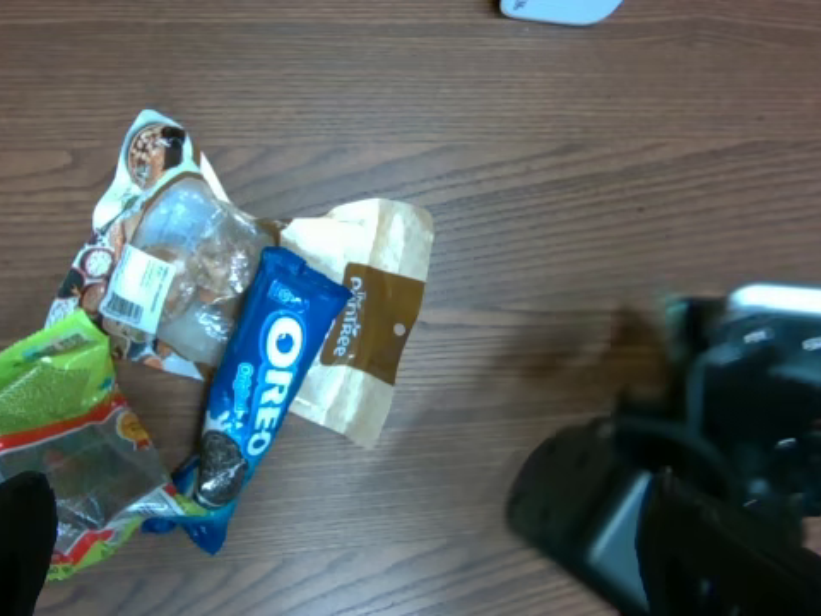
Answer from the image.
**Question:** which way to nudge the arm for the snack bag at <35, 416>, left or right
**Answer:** Left

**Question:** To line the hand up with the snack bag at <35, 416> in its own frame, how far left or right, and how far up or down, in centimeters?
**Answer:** Left by 17.0 cm; down by 11.8 cm

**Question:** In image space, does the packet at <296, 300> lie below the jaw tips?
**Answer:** No

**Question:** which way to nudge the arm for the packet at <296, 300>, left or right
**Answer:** Left

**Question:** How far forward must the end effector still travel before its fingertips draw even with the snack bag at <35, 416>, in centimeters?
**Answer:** ~18.0 cm

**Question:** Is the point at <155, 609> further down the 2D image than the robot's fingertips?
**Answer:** Yes

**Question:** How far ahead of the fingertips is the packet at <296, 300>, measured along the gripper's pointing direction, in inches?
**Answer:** ~8.5 in

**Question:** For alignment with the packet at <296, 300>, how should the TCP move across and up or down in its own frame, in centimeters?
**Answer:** Left by 2.4 cm; down by 6.3 cm

